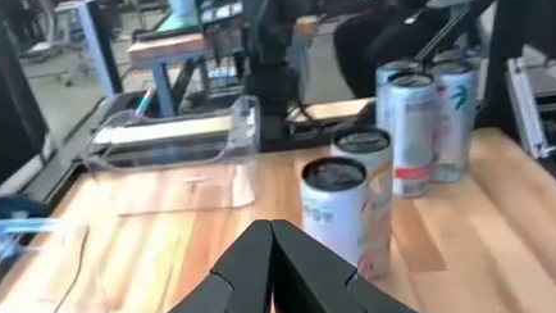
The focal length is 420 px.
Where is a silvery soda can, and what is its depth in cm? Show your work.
Location: (335, 176)
Edge pixels: (303, 214), (369, 209)
Size in the image = √((369 - 303)² + (214 - 209)²) = 66 px
Real size ≈ 5.5 cm
Distance from the camera = focal length × real size / size in the image = 420 × 5.5 / 66 = 35.0 cm
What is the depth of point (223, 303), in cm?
6.3
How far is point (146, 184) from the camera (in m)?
0.697
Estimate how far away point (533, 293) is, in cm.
39.6
